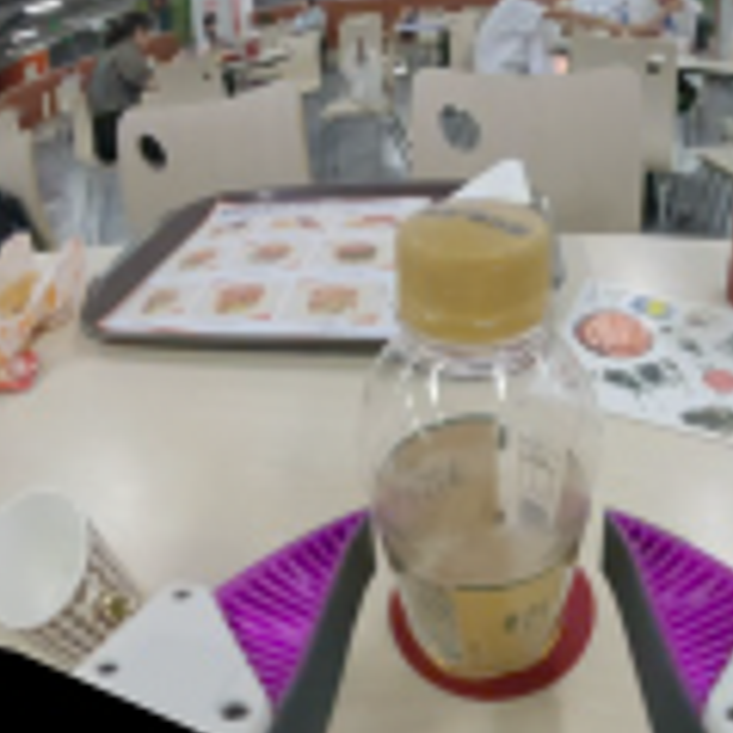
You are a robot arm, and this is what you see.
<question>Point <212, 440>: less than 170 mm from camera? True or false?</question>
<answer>false</answer>
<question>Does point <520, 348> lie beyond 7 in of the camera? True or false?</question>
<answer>false</answer>
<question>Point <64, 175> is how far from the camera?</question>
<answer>388.2 cm</answer>
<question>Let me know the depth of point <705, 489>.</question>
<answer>24.0 cm</answer>
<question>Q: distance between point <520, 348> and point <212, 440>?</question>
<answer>27.6 cm</answer>
